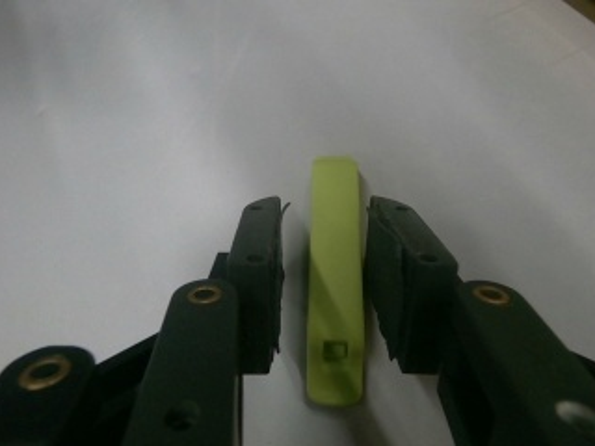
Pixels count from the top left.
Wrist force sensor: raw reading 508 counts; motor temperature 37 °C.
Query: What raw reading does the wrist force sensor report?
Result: 508 counts
Query: Has the small lime-green plastic strip near (335,277) got more than 12 centimeters of space between it and the camera? (yes/no)
Result: No.
Query: I need to know which is nearer the camera, pixel (12,346) or pixel (125,49).
Result: Pixel (12,346).
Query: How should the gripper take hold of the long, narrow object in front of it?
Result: It should close its fingers evenly on the object's two long sides, using only gentle force.
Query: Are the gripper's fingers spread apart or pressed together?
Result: Spread apart
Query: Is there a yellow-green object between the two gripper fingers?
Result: Yes, a long yellow-green object is between the two fingers.
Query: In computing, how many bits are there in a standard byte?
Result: Eight bits
